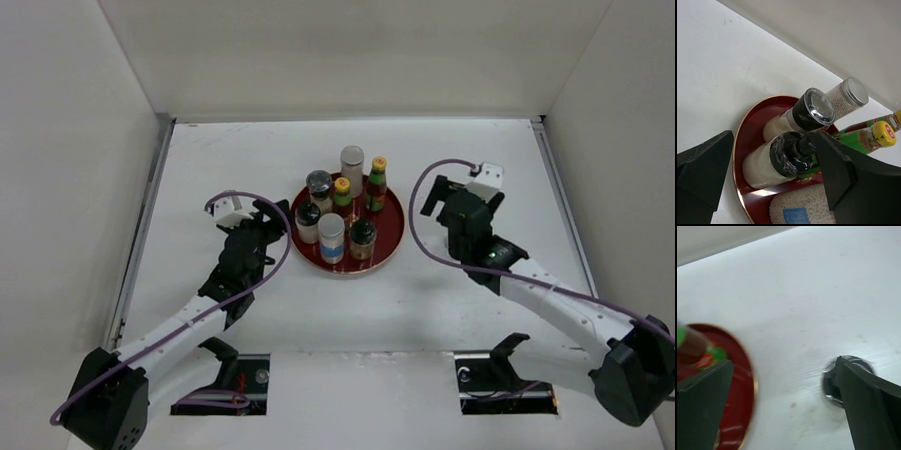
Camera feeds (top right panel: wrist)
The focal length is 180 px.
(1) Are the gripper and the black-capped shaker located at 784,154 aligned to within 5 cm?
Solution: no
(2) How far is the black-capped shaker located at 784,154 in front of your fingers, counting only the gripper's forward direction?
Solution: roughly 0.021 m
